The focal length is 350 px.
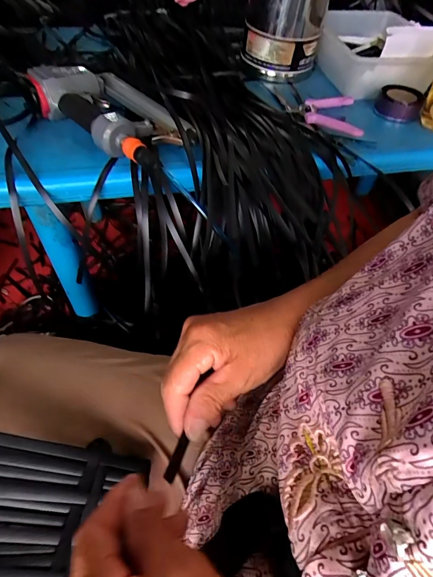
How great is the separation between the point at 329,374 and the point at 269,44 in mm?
705

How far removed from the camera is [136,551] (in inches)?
7.12

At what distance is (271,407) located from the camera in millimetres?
256

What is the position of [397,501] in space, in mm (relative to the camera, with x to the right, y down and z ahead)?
(65, 77, 127)

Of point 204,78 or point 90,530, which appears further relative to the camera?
point 204,78

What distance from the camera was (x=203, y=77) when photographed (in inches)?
24.36

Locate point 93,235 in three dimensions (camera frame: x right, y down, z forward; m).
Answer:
(-0.401, -0.172, 1.147)

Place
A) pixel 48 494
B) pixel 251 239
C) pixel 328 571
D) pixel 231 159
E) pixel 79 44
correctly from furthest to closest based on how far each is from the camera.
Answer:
1. pixel 79 44
2. pixel 251 239
3. pixel 231 159
4. pixel 48 494
5. pixel 328 571

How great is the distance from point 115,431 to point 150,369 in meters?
0.070

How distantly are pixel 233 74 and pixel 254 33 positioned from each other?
89mm

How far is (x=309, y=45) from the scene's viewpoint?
26.87 inches

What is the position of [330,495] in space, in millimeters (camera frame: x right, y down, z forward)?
(59, 108, 183)

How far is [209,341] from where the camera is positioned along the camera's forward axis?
0.250 metres

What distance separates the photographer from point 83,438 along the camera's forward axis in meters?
0.335

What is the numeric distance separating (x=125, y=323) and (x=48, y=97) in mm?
476

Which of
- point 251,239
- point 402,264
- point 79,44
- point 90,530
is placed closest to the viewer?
point 90,530

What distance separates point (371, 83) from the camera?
665mm

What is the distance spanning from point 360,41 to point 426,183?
67.7 cm

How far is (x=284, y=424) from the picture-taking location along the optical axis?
216 millimetres

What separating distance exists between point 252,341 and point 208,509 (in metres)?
0.132

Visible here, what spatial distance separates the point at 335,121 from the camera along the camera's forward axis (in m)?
0.597

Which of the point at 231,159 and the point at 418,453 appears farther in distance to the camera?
the point at 231,159

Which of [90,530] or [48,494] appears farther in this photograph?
[48,494]
